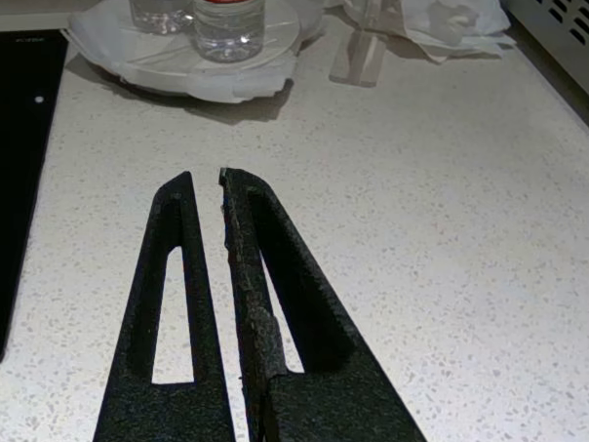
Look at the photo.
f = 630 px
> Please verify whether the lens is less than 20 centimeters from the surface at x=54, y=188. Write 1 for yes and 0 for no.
0
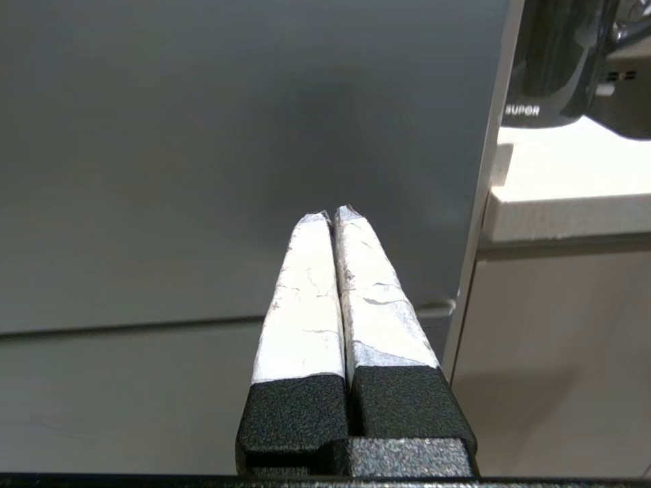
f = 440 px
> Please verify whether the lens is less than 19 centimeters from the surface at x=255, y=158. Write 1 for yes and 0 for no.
0
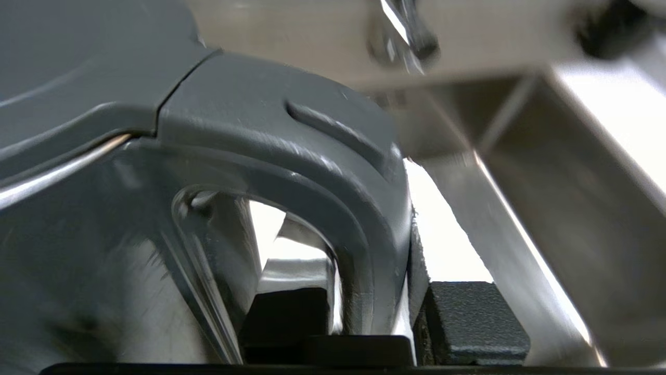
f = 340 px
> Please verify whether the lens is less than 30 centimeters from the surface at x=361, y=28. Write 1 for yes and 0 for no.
0
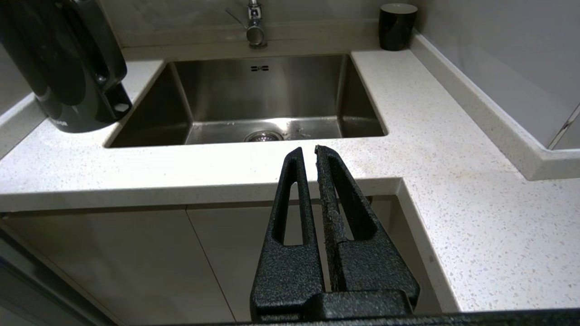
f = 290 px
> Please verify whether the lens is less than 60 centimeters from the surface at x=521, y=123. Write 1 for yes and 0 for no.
1
